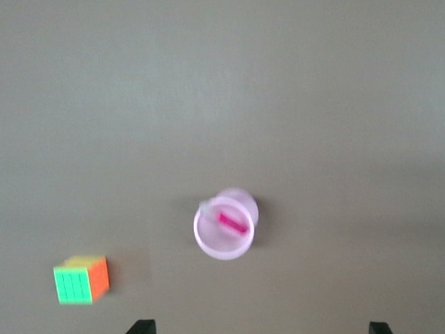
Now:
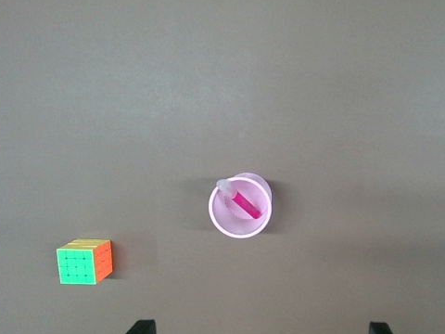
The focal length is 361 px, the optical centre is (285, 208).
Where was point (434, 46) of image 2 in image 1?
[415, 59]
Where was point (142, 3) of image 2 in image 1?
[123, 27]
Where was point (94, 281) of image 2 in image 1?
[90, 299]
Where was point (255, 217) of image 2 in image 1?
[240, 236]
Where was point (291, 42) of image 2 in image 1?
[271, 60]
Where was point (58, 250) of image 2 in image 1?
[55, 270]
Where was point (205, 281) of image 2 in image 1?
[198, 295]
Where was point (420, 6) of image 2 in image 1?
[399, 19]
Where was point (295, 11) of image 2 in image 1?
[274, 29]
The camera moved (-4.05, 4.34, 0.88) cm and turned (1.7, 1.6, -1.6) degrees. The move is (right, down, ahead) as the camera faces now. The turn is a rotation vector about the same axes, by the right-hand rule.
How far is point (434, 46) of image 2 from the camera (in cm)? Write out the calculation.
In image 1: (415, 59)
Lens distortion: small
With the camera's turn undone = (415, 59) rotated by (-1.7, -1.6, 1.6) degrees = (406, 76)
Parallax in y = 76 - 46 = 30 px
Pixels from centre = 76 - 208 = -132 px
Depth = (focal length * move down - pixels from centre * move ahead) / parallax = (361 * 4.34 - (-132) * 0.88) / 30 = (1566.74 - (-116.16)) / 30 = 1682.9 / 30 = 56.1 cm
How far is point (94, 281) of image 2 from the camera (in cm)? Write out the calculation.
In image 1: (90, 299)
Lens distortion: small
With the camera's turn undone = (90, 299) rotated by (-1.7, -1.6, 1.6) degrees = (72, 306)
Parallax in y = 306 - 281 = 25 px
Pixels from centre = 306 - 208 = 98 px
Depth = (focal length * move down - pixels from centre * move ahead) / parallax = (361 * 4.34 - 98 * 0.88) / 25 = (1566.74 - 86.24) / 25 = 1480.5 / 25 = 59.2 cm
